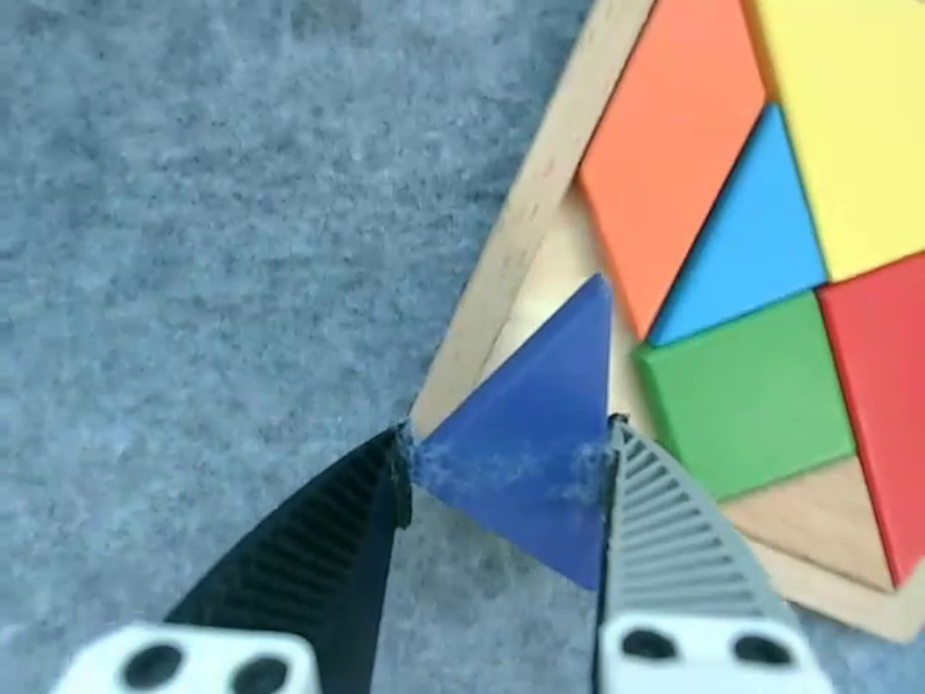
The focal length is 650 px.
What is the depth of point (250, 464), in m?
0.144
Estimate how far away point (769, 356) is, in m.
0.127
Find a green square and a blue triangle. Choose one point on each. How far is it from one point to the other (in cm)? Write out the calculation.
Green square: at (746, 404), depth ≈ 12.9 cm
Blue triangle: at (756, 256), depth ≈ 12.3 cm
Offset across the image ≈ 2.8 cm
Depth offset = 12.9 - 12.3 = 0.6 cm
Distance = √(offset across the image² + depth offset²) = √(2.8² + 0.6²) = 2.9 cm
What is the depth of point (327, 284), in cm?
13.5
